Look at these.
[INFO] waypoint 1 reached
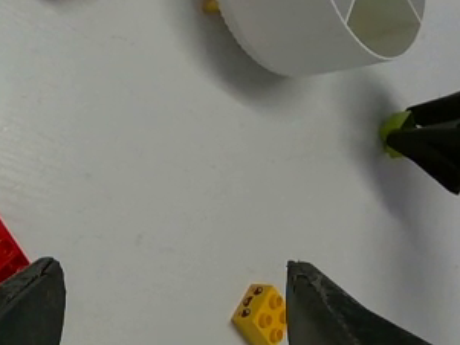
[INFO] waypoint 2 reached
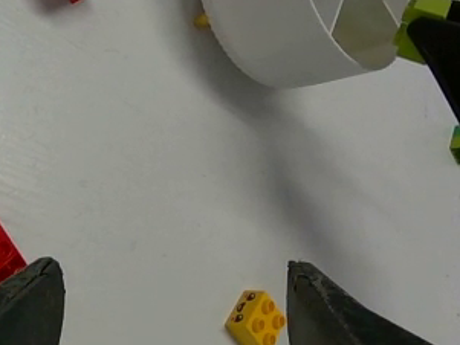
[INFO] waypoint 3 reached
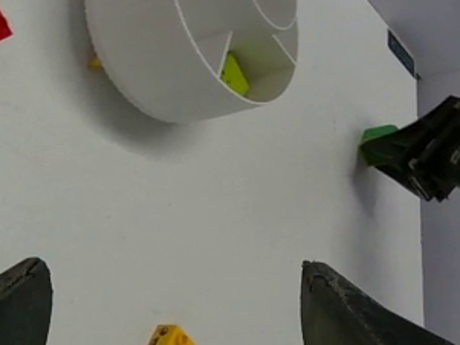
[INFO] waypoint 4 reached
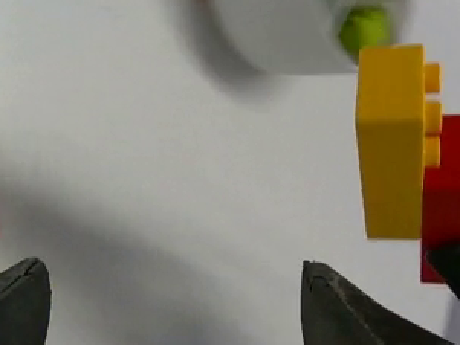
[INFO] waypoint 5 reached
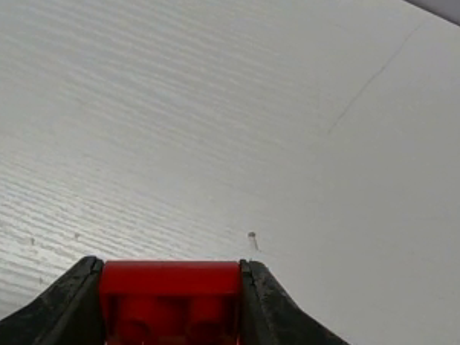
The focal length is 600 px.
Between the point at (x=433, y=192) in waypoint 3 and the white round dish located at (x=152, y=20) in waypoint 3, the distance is 46.0 cm.
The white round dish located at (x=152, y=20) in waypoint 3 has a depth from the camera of 36.0 cm.
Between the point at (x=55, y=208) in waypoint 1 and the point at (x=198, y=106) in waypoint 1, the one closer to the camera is the point at (x=55, y=208) in waypoint 1.
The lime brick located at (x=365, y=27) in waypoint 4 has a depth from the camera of 40.7 cm.
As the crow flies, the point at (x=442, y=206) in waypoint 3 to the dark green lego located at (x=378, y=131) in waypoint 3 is 25.7 cm.
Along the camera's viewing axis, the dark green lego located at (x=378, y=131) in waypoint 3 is 76.9 cm out.
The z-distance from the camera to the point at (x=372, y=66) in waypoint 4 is 18.3 cm.
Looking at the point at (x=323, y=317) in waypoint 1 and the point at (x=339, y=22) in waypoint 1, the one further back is the point at (x=339, y=22) in waypoint 1.
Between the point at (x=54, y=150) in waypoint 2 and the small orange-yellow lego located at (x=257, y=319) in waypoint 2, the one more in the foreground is the point at (x=54, y=150) in waypoint 2.
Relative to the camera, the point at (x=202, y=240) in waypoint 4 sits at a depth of 42.7 cm.
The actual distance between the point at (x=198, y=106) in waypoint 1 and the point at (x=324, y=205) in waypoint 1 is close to 15.7 cm.
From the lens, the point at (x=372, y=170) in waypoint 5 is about 33.9 cm away.
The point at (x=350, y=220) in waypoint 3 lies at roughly 70.9 cm from the camera.
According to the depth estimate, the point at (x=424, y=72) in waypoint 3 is 103.6 cm from the camera.
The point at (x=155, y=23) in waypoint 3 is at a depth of 36.0 cm.
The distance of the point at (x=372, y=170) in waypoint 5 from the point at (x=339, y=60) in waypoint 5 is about 6.5 cm.
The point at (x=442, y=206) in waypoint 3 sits 95.4 cm from the camera.
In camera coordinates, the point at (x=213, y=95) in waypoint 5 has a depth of 32.0 cm.
